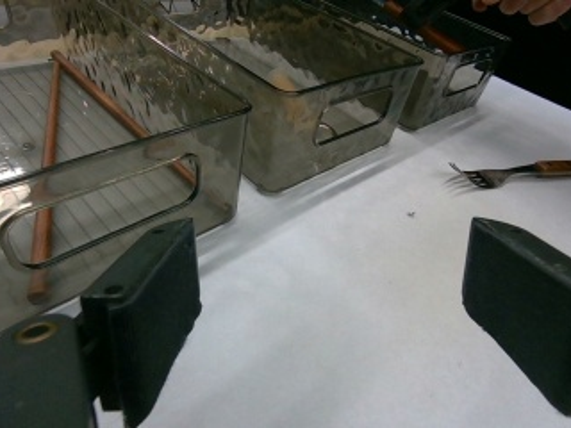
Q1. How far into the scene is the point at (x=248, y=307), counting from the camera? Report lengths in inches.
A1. Looks like 7.9 in.

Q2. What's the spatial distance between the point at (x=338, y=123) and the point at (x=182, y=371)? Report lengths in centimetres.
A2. Around 26.1 cm.

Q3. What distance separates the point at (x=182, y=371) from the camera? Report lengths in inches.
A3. It's 6.7 in away.

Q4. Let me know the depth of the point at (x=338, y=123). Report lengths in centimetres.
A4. Roughly 36.0 cm.

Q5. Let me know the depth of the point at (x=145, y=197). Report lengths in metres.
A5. It's roughly 0.243 m from the lens.

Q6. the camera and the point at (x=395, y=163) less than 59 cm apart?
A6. yes

